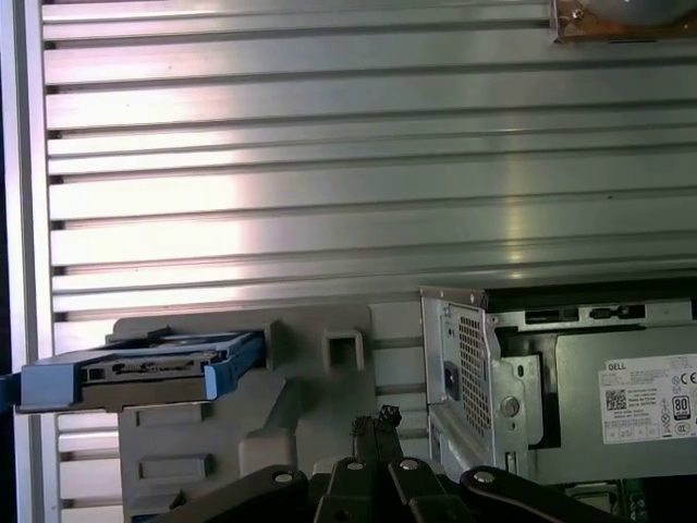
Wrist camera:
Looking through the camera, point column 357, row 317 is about 14.6 inches away.
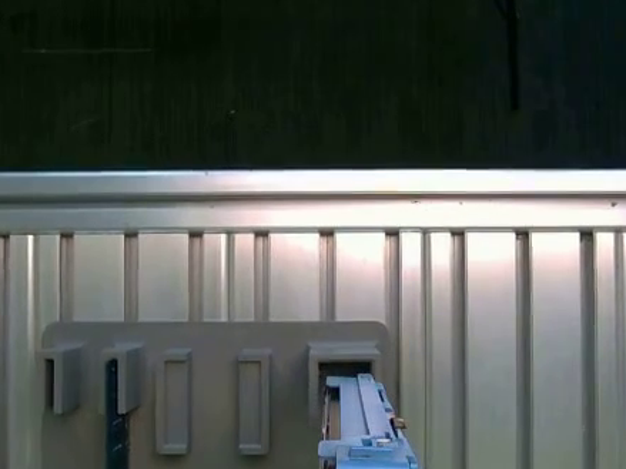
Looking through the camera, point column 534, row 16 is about 47.8 inches away.
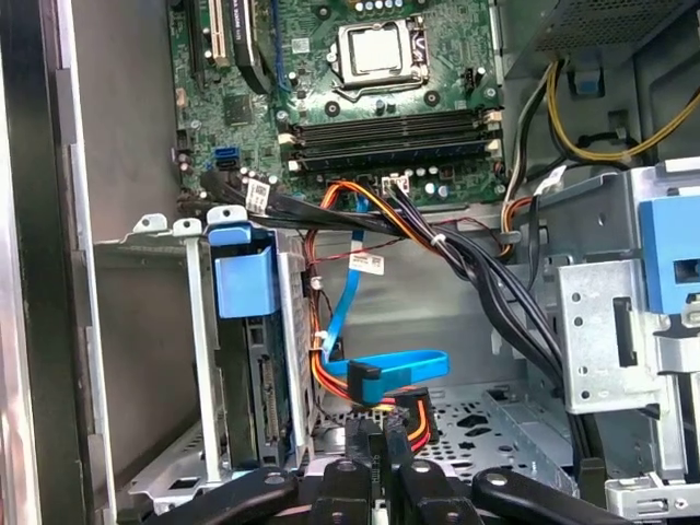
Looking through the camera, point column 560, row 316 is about 7.0 inches away.
